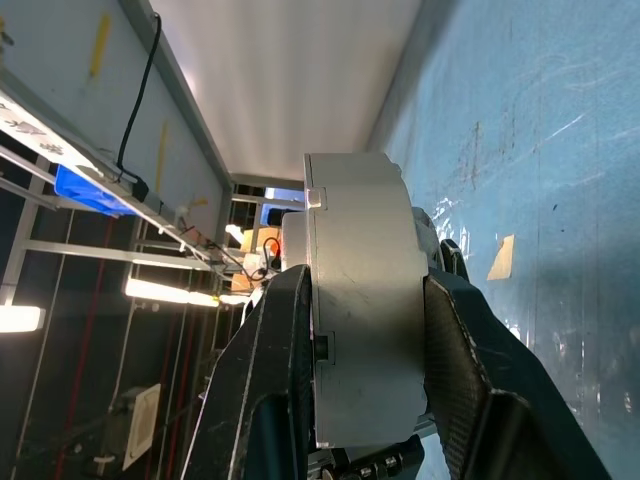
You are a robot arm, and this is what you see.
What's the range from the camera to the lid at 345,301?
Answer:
8.6 cm
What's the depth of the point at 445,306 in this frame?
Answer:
7.4 cm
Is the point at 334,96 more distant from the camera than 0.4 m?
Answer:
Yes
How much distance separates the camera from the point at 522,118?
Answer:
24.3 cm
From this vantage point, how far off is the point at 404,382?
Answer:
8.8 cm
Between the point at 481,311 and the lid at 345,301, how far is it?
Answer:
2.8 cm
